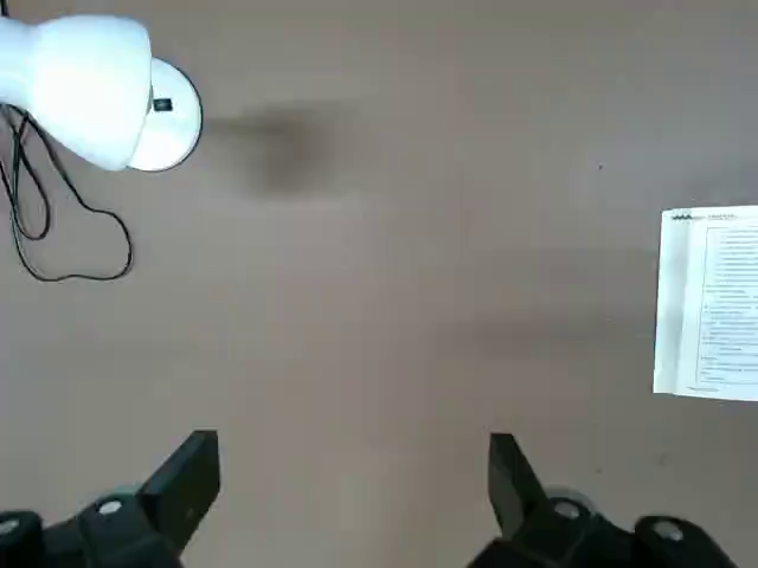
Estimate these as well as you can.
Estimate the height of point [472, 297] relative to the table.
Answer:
Approximately 0.0 centimeters.
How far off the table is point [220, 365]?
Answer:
Approximately 0.0 centimeters.
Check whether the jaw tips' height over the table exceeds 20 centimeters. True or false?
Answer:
True.
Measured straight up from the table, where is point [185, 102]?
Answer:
Approximately 1.9 centimeters.
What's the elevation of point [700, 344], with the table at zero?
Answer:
Approximately 2.6 centimeters.
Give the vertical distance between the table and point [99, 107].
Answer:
Approximately 28.6 centimeters.
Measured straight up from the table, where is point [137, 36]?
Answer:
Approximately 27.1 centimeters.
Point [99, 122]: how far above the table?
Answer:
Approximately 28.3 centimeters.
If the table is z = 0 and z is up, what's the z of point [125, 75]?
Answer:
Approximately 28.2 centimeters.
